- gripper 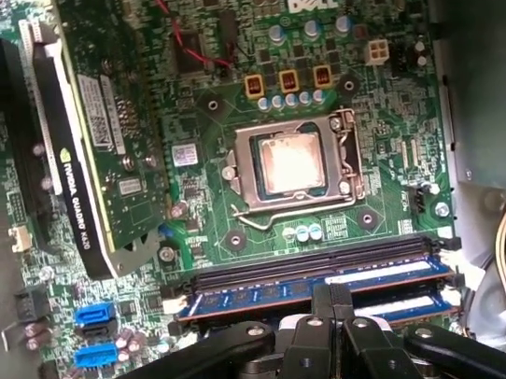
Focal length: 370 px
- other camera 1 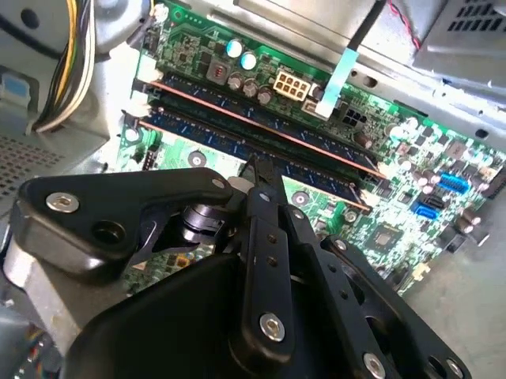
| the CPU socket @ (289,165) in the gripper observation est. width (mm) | 51 |
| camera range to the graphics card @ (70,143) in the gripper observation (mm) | 129 |
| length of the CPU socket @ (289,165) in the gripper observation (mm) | 73 |
